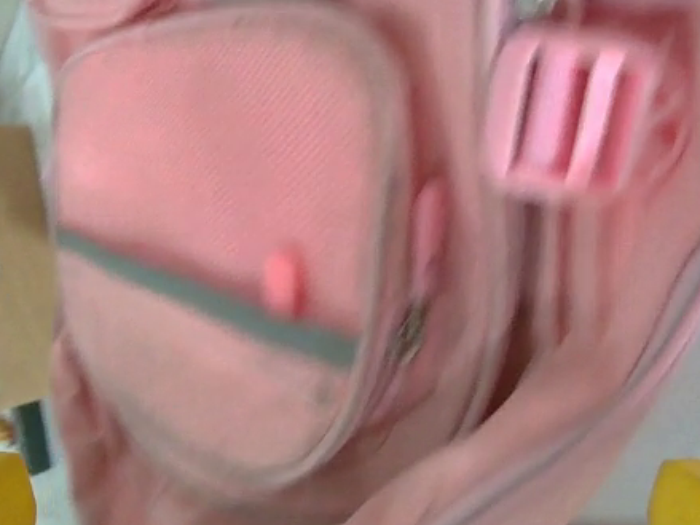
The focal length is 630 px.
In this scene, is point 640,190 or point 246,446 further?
point 246,446

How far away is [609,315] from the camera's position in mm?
145

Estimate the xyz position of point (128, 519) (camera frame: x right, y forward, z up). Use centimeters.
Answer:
(-9.7, 27.4, -11.3)

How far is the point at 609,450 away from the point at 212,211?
0.14m

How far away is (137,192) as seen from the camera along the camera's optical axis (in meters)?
0.25

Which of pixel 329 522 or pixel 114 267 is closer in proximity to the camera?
pixel 329 522

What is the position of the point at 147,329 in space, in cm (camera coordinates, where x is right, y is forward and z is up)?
(-8.2, 25.3, -2.7)

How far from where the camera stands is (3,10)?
18.02 inches

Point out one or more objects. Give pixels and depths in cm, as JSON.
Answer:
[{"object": "strap buckle", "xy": [578, 115], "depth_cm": 13.8}]

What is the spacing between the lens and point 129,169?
24.9cm

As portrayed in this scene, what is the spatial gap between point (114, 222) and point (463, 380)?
0.548 feet

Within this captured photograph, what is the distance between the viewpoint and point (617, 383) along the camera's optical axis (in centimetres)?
13.9

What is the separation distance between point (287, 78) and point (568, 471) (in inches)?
5.12

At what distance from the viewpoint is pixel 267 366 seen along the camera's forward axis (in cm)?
20.2

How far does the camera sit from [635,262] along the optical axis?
0.472 ft

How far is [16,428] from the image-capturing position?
1.784 feet

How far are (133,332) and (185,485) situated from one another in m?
0.07

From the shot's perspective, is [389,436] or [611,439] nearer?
[611,439]
